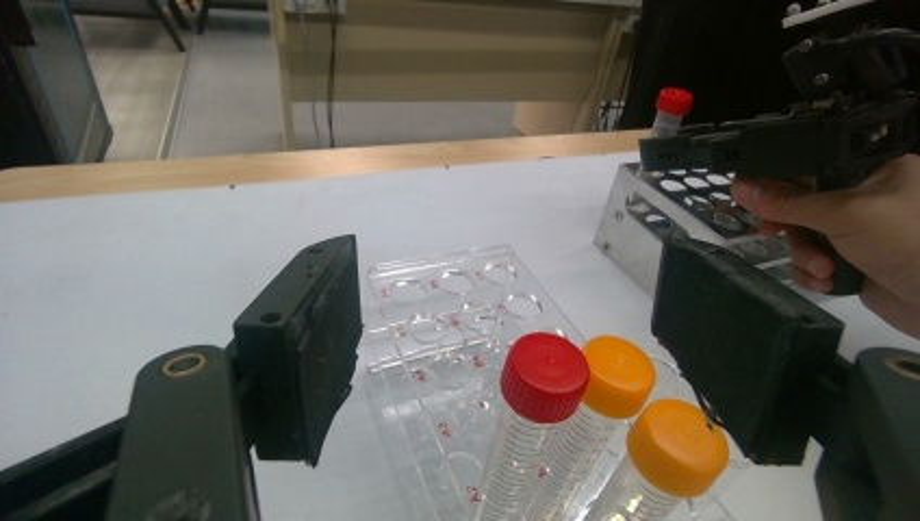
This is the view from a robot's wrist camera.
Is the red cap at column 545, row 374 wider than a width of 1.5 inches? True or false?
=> False
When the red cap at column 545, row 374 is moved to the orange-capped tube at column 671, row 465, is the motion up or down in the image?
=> Down
